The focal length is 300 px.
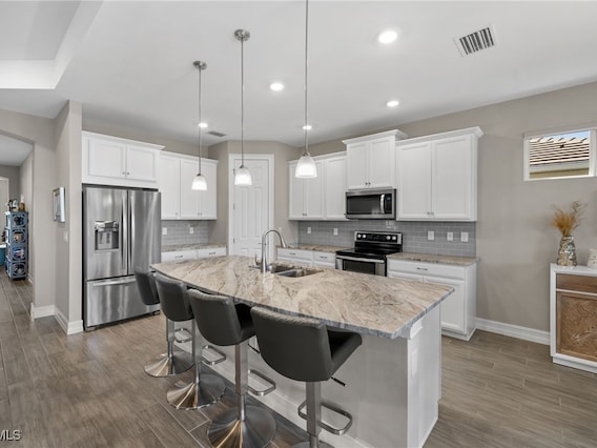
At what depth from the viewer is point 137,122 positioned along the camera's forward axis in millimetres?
4299

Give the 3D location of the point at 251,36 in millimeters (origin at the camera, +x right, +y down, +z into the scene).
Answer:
(-370, -1468, 2340)

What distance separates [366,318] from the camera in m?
1.41

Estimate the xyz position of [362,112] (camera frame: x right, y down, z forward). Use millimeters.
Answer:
(839, -1492, 4056)

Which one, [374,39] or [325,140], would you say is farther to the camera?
[325,140]

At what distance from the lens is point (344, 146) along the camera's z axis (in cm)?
529

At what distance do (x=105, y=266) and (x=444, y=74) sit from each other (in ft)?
14.5

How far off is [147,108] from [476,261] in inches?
179

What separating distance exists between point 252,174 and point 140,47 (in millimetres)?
3001

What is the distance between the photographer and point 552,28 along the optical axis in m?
2.34

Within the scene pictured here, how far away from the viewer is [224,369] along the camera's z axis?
103 inches

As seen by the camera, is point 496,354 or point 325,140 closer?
point 496,354

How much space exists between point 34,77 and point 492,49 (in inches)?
176

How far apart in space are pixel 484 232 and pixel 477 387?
198 cm

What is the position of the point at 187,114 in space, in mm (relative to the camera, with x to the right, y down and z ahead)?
(-1500, -1480, 3988)

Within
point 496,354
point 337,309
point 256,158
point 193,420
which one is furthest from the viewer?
point 256,158

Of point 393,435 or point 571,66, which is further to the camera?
point 571,66

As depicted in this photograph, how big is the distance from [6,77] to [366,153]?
170 inches

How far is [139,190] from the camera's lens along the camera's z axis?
4.02m

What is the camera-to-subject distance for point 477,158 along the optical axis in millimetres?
3855

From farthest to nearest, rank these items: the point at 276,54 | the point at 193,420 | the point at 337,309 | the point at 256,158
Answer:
1. the point at 256,158
2. the point at 276,54
3. the point at 193,420
4. the point at 337,309

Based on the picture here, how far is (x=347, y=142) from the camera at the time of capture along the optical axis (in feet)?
15.1

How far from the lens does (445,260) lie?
3622mm
